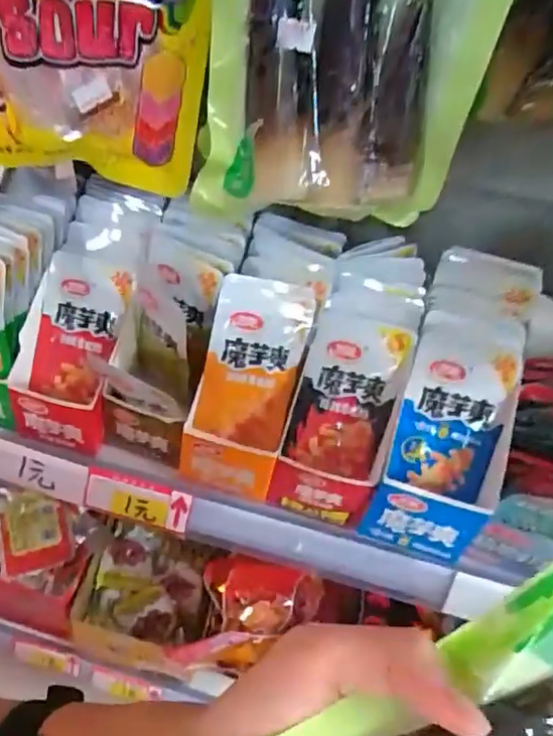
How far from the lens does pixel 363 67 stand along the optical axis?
1.125 feet

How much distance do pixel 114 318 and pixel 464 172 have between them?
319 millimetres

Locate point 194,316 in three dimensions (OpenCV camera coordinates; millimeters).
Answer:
(-68, -35, 455)

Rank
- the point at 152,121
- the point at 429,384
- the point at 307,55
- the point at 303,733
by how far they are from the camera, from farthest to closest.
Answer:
1. the point at 429,384
2. the point at 152,121
3. the point at 307,55
4. the point at 303,733

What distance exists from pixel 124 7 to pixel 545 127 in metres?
0.297

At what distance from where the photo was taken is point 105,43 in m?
0.344

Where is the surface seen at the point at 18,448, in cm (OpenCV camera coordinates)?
(-21.9, 6.9, 45.7)

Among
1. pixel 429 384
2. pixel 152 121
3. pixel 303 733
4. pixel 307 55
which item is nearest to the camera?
pixel 303 733

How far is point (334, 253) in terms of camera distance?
1.497 feet

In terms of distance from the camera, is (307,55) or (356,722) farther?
(307,55)

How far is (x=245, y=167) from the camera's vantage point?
35.9 cm

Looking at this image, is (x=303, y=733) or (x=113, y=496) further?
(x=113, y=496)

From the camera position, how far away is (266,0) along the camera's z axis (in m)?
0.320

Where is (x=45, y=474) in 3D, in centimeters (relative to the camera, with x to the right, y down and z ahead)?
(-19.5, 9.1, 45.6)

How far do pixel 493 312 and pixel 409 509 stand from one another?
0.157 metres

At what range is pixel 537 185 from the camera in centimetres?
56.3

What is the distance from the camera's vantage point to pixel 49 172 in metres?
0.448

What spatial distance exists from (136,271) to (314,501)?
0.725 feet

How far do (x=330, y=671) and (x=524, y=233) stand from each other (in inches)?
19.50

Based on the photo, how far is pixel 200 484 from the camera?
0.462 metres

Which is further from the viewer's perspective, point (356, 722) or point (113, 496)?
point (113, 496)

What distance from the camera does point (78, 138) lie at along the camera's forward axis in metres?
0.382

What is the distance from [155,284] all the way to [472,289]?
23.6 cm
